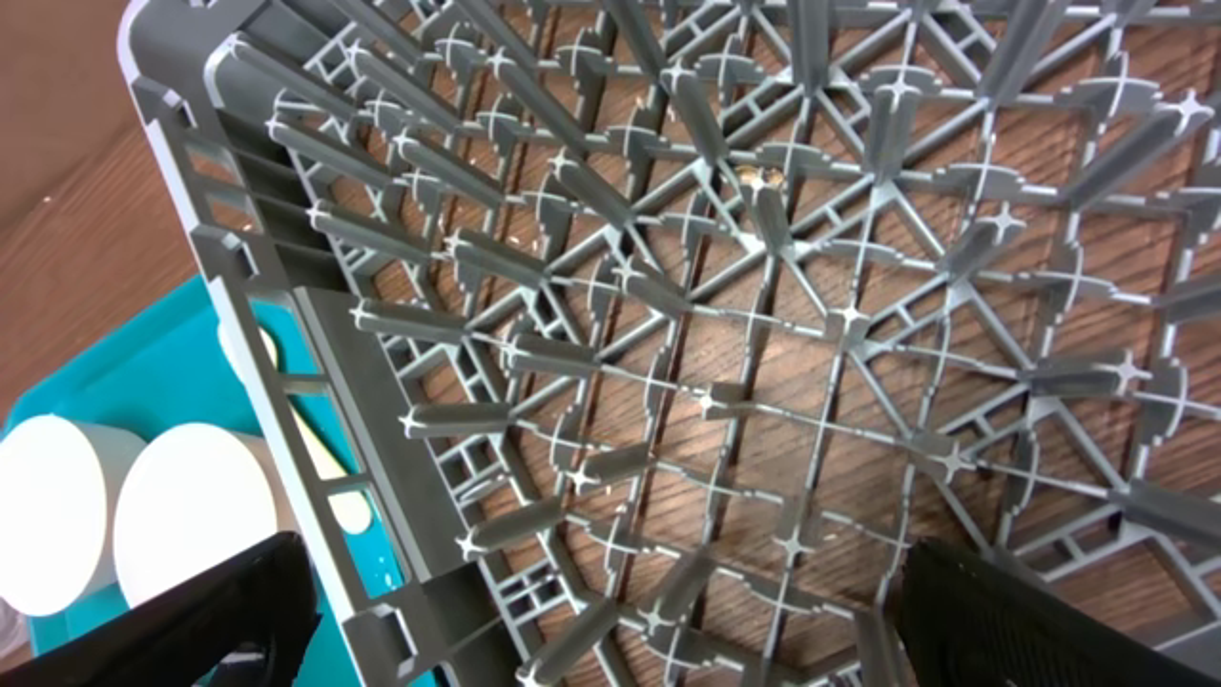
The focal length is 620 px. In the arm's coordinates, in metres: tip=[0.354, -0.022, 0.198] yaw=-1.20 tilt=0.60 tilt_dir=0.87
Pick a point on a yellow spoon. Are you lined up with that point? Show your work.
Yellow spoon: pixel (353, 514)
Where the gripper would land if lowered vertically: (744, 453)
Error right in the image ≈ -0.216 m
Error up in the image ≈ -0.040 m
Image right, in the arm's axes = (cos(yaw), sin(yaw)) = (cos(-1.20), sin(-1.20)) = (0.362, -0.932)
Image up, in the arm's axes = (-sin(yaw), cos(yaw)) = (0.932, 0.362)
Move = error right * image right + error up * image up = -0.216 * (0.362, -0.932) + (-0.040) * (0.932, 0.362) = (-0.115, 0.187) m
New position = tip + move = (0.354, -0.022) + (-0.115, 0.187) = (0.239, 0.165) m
Distance to move = sqrt((-0.115)^2 + 0.187^2) = 0.220 m
Lined up (within 0.02 m)? 0.220 >= 0.02, so no
